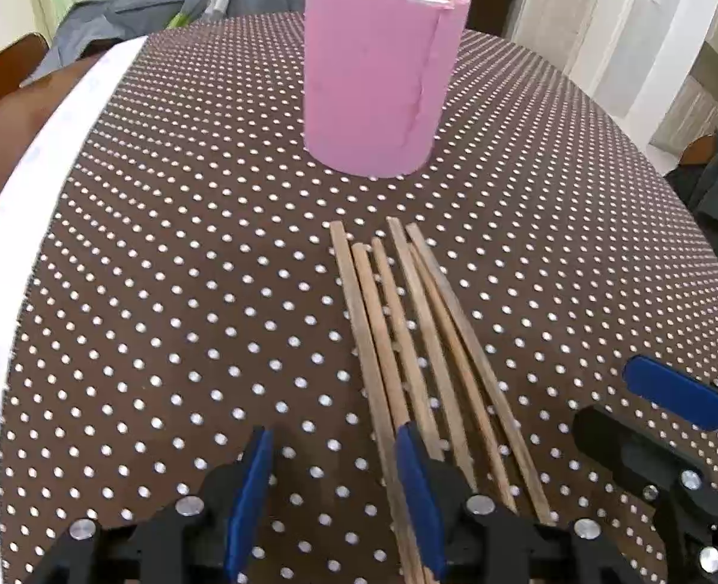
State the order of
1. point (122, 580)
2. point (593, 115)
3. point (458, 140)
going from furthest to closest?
1. point (593, 115)
2. point (458, 140)
3. point (122, 580)

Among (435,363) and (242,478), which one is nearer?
(242,478)

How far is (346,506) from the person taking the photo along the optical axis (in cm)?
11.5

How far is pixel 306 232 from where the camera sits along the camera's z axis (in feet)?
0.59

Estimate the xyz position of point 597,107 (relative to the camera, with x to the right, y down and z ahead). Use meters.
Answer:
(0.323, -0.261, 0.378)

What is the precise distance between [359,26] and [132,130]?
0.20m

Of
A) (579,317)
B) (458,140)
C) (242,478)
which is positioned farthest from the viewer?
(458,140)

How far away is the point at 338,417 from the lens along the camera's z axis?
0.435 ft

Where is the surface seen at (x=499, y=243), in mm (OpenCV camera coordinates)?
(78, -28, 193)

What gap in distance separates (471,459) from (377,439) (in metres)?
0.04

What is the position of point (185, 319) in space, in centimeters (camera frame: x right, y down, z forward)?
(-7.5, 1.0, 14.7)

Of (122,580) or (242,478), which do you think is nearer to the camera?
(122,580)

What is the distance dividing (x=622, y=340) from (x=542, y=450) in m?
0.09

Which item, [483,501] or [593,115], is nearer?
[483,501]

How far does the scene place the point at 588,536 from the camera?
0.06m

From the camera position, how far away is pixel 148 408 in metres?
0.12

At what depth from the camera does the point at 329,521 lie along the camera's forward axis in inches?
4.38

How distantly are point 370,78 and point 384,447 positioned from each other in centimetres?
16.3

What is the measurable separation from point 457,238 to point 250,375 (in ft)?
0.41

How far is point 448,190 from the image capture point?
211mm

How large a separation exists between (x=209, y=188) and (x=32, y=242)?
0.404 feet

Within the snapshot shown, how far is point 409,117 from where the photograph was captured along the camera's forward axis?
0.582ft

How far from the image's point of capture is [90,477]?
0.340ft
